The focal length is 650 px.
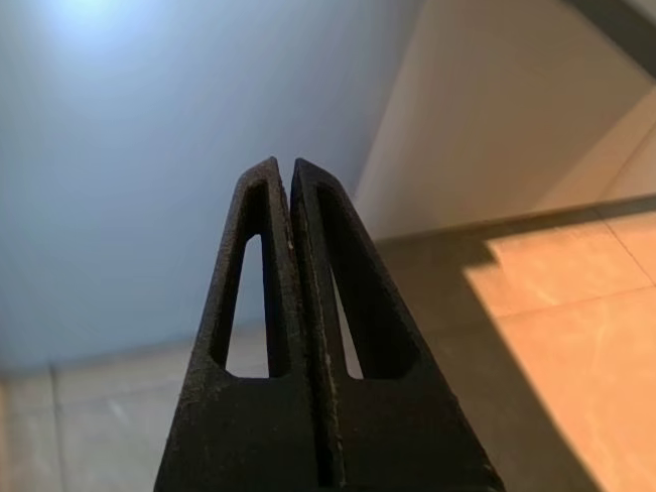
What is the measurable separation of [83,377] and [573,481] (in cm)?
79.9

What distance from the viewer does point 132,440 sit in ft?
3.289

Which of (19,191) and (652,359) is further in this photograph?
(652,359)

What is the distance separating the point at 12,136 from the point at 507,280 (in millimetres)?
987

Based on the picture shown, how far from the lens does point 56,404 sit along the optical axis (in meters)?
1.006

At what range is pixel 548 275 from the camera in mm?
1371

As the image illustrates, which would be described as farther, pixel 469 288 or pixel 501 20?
pixel 469 288

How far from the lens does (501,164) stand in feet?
3.800

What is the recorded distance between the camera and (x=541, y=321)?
4.257ft

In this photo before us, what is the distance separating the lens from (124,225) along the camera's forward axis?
0.811 meters

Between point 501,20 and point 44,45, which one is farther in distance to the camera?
point 501,20

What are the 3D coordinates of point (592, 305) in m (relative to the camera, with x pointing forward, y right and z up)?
(1.347, 0.495, -0.110)

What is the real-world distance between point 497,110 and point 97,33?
65.1 cm

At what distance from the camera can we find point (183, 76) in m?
0.664

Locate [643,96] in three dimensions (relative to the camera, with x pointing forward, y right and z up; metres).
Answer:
(1.153, 0.515, 0.251)

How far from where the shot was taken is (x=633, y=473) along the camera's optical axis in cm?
115.3

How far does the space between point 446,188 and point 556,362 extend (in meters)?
0.379

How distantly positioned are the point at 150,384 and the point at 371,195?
0.477 meters

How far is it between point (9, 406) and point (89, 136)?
21.34 inches

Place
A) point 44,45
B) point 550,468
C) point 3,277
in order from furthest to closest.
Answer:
point 550,468 > point 3,277 > point 44,45

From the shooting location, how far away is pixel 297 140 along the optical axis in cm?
81.0

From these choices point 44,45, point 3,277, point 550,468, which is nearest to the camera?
point 44,45

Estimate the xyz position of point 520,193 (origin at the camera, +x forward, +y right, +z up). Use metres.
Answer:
(1.259, 0.345, 0.101)
